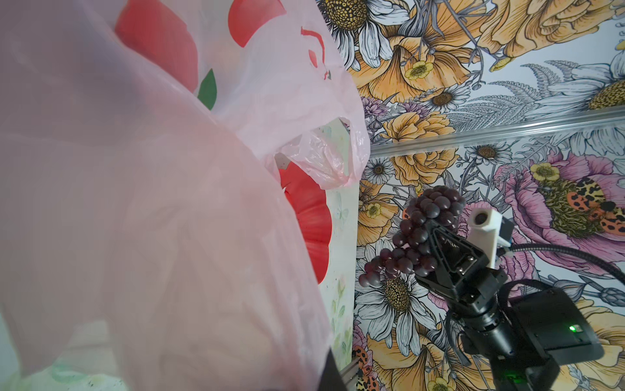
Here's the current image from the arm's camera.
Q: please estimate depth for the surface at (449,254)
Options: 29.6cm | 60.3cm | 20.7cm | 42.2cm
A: 29.6cm
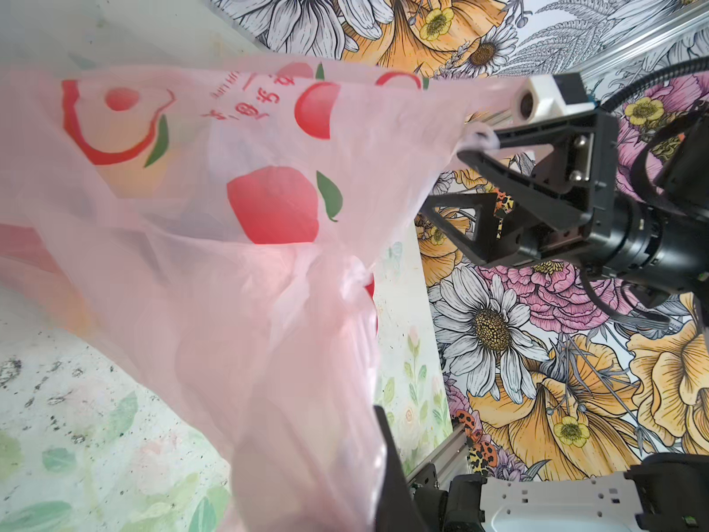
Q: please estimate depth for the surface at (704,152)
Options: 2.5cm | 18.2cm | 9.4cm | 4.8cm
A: 18.2cm
